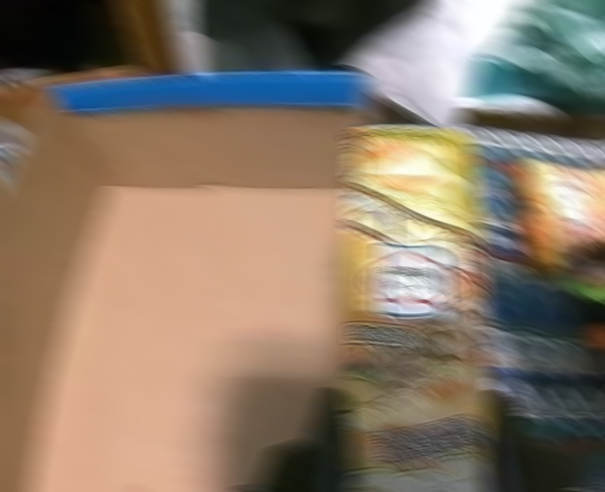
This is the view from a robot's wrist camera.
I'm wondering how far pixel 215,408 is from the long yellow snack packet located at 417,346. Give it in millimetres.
221
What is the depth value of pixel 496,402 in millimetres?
102
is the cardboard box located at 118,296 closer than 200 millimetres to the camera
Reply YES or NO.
NO.
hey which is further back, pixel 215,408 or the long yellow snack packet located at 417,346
pixel 215,408
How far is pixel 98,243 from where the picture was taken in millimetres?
383
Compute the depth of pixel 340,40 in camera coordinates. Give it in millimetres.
572
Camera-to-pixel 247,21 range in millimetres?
529
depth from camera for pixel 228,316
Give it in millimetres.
335
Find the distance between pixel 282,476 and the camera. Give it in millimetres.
89
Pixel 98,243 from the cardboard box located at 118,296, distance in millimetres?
54
